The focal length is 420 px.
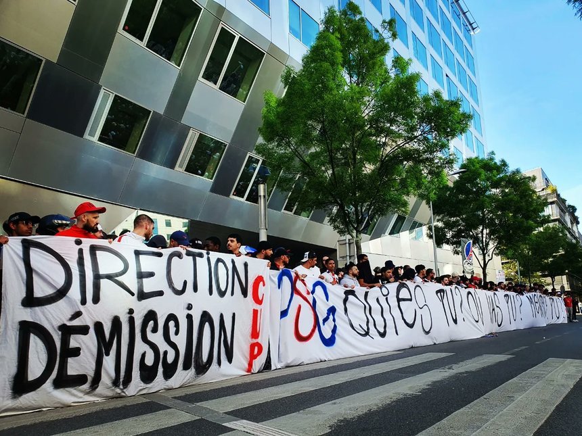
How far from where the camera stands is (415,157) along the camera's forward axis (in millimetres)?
12078

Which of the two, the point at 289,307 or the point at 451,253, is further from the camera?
the point at 451,253

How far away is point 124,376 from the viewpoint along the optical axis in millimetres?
4367

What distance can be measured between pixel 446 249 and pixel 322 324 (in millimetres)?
29883

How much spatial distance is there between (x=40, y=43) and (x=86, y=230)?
7.49 m

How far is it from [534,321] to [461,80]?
1115 inches

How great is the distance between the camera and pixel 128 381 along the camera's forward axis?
4.39 meters

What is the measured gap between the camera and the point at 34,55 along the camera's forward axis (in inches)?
396

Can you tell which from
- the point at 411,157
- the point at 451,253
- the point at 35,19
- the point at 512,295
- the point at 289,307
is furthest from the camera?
the point at 451,253

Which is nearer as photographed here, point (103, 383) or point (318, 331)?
point (103, 383)

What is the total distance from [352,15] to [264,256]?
31.0 ft

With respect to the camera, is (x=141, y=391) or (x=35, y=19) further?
(x=35, y=19)

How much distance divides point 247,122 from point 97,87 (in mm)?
5483

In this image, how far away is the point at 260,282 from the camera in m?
6.27

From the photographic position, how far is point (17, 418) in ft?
11.5

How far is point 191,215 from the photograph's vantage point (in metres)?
14.9

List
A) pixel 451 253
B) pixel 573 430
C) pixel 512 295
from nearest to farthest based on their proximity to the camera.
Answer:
pixel 573 430 → pixel 512 295 → pixel 451 253

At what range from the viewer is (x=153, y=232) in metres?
13.5

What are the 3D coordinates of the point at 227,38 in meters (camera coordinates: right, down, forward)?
(-2.13, -5.99, 14.07)

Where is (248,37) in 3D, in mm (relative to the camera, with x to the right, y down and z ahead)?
(-1479, -6220, 14562)

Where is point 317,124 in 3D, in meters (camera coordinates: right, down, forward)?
(0.73, -2.60, 11.79)

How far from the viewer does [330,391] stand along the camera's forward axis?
14.4ft

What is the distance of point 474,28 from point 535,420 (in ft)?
164
